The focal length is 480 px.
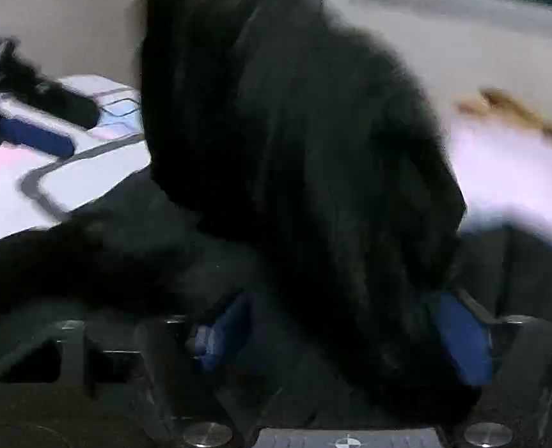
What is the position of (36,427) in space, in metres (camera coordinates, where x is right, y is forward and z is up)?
(-0.035, 0.058, -0.029)

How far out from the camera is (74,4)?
2.068 meters

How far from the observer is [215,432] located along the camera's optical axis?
0.202ft

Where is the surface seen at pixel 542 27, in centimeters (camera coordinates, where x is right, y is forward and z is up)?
(91.4, 138.2, 68.7)

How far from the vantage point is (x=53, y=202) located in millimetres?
461

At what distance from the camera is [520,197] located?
565mm

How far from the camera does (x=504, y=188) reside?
58.0 cm

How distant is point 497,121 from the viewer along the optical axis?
3.977ft

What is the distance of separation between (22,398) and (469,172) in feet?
2.087

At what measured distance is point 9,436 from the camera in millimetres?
55

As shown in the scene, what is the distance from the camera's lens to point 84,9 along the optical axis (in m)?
2.118

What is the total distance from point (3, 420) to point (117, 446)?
0.019 metres

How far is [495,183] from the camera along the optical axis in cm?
59.2

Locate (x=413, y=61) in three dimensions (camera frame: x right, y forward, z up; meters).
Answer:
(0.513, 1.691, 0.617)
